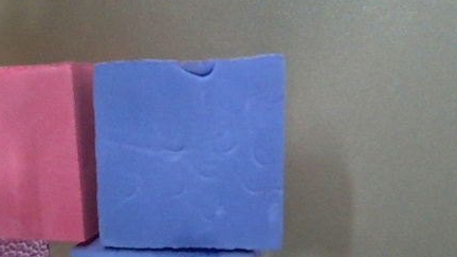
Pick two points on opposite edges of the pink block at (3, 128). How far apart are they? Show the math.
Actual size ≈ 5.7 cm
Opposite edges: (2, 67), (7, 238)
Size in pixels = sqrt((7 - 2)^2 + (238 - 67)^2) = 171 px
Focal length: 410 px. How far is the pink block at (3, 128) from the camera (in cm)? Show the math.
Distance from the camera = focal length * actual size / size in pixels = 410 * 5.7 / 171 = 13.7 cm
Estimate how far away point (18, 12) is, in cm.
19.0
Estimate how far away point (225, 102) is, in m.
0.120
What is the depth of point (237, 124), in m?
0.120
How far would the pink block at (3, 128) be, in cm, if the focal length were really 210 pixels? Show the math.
Distance from the camera = focal length * actual size / size in pixels = 210 * 5.7 / 171 = 7.0 cm
